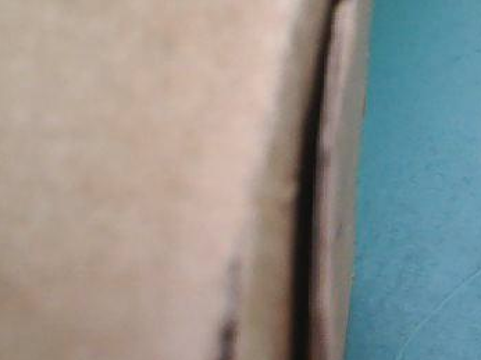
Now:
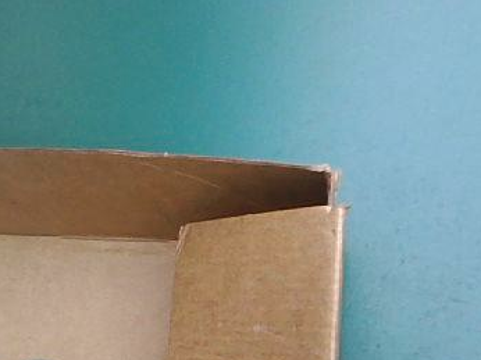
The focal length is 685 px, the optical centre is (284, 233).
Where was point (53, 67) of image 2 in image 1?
out of view
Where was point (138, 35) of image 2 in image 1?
out of view
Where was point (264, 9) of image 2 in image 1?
out of view
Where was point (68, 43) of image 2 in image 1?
out of view
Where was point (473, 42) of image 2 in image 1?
out of view
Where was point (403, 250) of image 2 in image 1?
out of view
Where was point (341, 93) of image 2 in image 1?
out of view
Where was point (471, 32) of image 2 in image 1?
out of view
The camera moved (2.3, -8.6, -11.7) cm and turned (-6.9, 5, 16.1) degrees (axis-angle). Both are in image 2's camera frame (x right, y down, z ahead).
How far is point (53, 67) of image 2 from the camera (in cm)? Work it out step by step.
Match in image 1: out of view, so can't triangulate
Depth by eye: about 41.6 cm
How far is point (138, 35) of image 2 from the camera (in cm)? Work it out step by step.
Match in image 1: out of view, so can't triangulate
Depth by eye: about 41.4 cm
